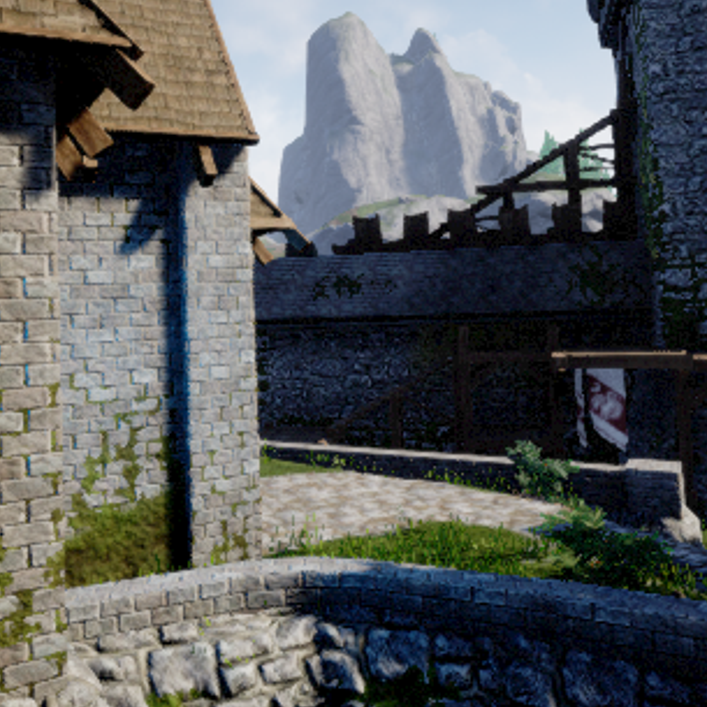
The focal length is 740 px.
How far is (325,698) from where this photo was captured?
8.28 meters

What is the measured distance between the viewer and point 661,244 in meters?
27.0

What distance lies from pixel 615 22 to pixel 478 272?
1338 cm

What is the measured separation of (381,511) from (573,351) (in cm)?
1565

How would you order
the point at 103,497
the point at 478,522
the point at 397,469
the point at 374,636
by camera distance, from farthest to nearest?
the point at 397,469, the point at 478,522, the point at 103,497, the point at 374,636

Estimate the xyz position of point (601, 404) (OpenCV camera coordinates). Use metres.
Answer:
(7.87, 1.48, 25.32)

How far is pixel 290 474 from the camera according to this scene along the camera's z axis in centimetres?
1636

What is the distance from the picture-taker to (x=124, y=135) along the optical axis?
8794 mm

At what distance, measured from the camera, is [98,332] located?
30.4ft

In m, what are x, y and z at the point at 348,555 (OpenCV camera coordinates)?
(-0.13, 2.66, 10.47)

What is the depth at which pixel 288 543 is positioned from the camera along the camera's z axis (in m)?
11.7

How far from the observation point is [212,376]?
9909 millimetres

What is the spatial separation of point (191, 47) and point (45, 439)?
6.52 metres

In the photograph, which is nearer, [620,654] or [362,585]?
[620,654]

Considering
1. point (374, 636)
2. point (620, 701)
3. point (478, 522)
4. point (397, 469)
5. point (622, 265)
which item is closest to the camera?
point (620, 701)

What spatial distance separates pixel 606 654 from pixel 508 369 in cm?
2312

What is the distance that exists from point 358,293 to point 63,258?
2212 centimetres

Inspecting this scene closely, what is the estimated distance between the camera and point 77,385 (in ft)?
30.1

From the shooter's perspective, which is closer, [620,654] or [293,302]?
[620,654]

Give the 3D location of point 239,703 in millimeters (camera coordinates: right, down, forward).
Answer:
(-1202, 3486, 7928)

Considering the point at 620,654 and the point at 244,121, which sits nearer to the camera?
the point at 620,654

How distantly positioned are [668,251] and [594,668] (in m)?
21.9

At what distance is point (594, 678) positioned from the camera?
7.79 m
